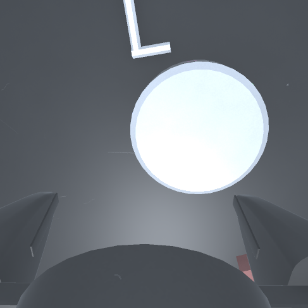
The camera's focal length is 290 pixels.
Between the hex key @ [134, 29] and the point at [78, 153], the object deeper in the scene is the point at [78, 153].
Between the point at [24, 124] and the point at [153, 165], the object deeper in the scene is the point at [24, 124].
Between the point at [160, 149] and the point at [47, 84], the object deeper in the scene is the point at [47, 84].
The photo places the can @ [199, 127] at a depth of 17.8 centimetres.
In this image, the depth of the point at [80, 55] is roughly 20.3 centimetres.
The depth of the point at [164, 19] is 19.1 centimetres.
